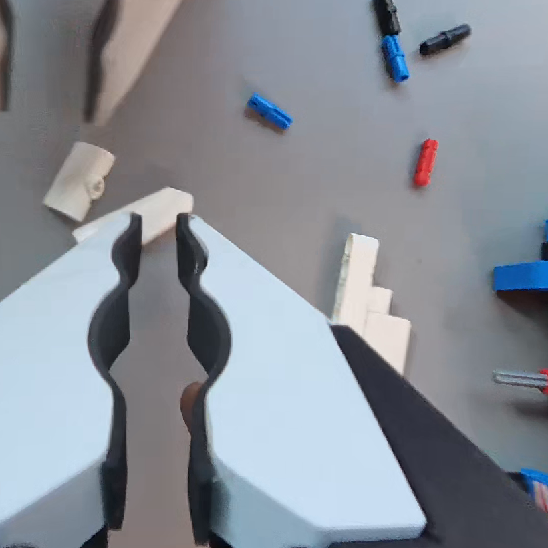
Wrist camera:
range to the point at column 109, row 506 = 3 in
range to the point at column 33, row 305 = 4 in
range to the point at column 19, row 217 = 6 in
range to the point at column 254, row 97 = 7 in
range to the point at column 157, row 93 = 7 in
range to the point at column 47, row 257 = 6 in
